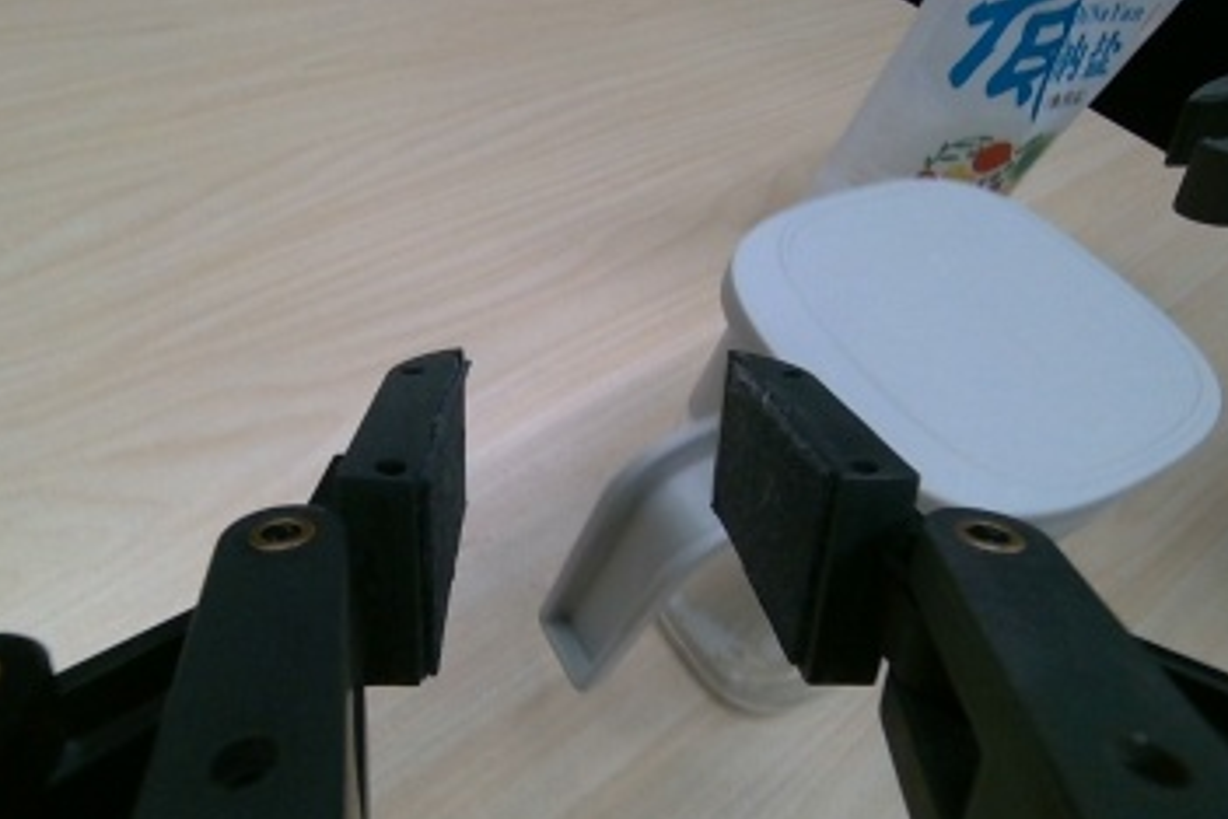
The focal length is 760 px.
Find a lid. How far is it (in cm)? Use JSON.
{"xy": [991, 348], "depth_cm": 13.5}
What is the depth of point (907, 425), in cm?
12.1
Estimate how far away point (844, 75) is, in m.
0.443
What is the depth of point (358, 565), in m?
0.080
